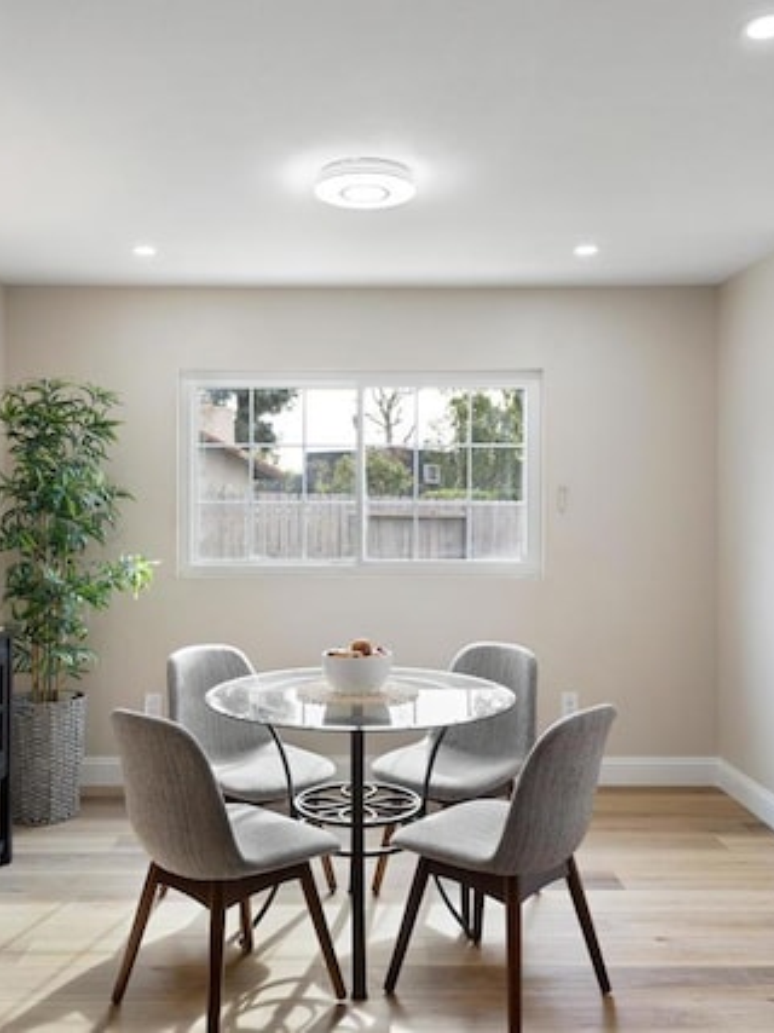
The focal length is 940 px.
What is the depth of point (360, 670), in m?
3.066
